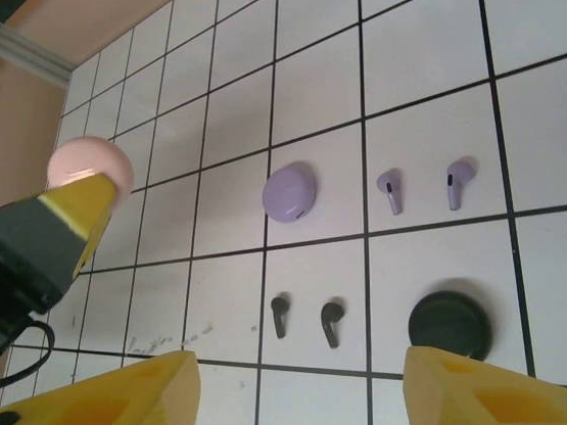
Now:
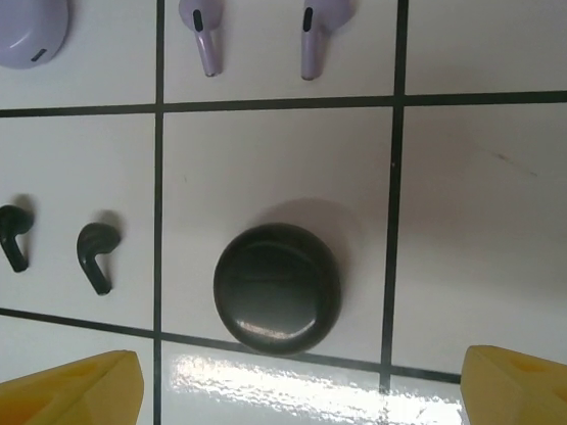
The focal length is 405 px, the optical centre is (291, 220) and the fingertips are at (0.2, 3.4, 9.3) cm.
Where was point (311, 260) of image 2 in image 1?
[469, 309]
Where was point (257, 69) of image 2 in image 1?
[423, 208]
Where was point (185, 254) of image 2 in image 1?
[385, 319]
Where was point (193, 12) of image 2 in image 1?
[386, 184]
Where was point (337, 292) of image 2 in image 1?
[489, 330]
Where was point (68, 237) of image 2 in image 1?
[311, 315]
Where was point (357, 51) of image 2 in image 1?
[481, 192]
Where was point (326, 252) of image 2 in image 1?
[478, 306]
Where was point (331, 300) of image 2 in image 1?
[485, 332]
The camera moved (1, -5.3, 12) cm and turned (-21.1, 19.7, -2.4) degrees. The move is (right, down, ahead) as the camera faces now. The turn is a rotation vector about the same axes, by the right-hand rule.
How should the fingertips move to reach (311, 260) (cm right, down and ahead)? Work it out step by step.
Match in image 1: (469, 309)
Lens distortion: small
With the camera's turn undone = (469, 309) rotated by (21.1, -19.7, 2.4) degrees = (317, 159)
Shift in y = 159 - 260 = -101 px
Pixels from centre = 159 - 220 = -61 px
Depth = (focal length · move down - pixels from centre · move ahead) / shift = (405 · (-5.3) - (-61) · 12) / (-101) = (-2146.5 - (-732)) / (-101) = -1414.5 / (-101) = 14.0 cm
Right of the camera = (x - centre x) · depth / focal length = (311 - 291) · 14.0 / 405 = 0.7 cm
Down from the camera = (y - centre y) · depth / focal length = (260 - 220) · 14.0 / 405 = 1.4 cm
Offset = (right, down, depth) - fingertips = (0.7, 1.4, 14.0) - (0.2, 3.4, 9.3) = (0.5, -2.0, 4.7) cm
Between the fingers? no
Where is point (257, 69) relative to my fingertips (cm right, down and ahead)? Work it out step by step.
Match in image 1: (423, 208)
Lens distortion: small
With the camera's turn undone = (423, 208) rotated by (21.1, -19.7, 2.4) degrees = (286, 56)
Shift in x = 286 - 257 = 29 px
Pixels from centre = 286 - 291 = -5 px
Depth = (focal length · move right - pixels from centre · move ahead) / shift = (405 · 1 - (-5) · 12) / 29 = (405 - (-60)) / 29 = 465 / 29 = 16.0 cm
Right of the camera = (x - centre x) · depth / focal length = (257 - 291) · 16.0 / 405 = -1.3 cm
Down from the camera = (y - centre y) · depth / focal length = (69 - 220) · 16.0 / 405 = -6.0 cm
Offset = (right, down, depth) - fingertips = (-1.3, -6.0, 16.0) - (0.2, 3.4, 9.3) = (-1.5, -9.4, 6.7) cm
Between the fingers? no
